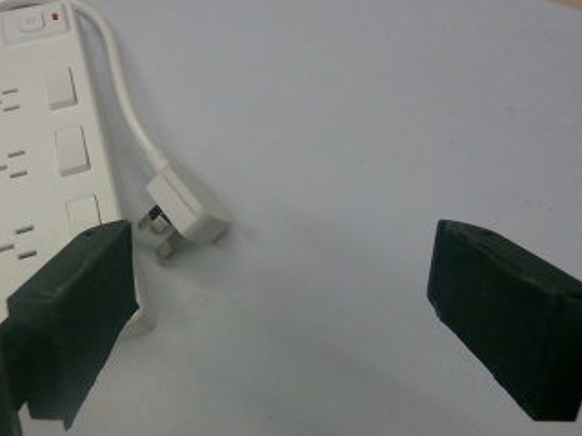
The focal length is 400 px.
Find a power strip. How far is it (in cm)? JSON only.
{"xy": [19, 178], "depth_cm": 19.0}
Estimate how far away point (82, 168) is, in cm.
19.1
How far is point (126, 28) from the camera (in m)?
0.276
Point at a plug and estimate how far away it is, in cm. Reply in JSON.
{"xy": [188, 211], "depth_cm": 17.4}
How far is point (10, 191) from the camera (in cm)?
18.6
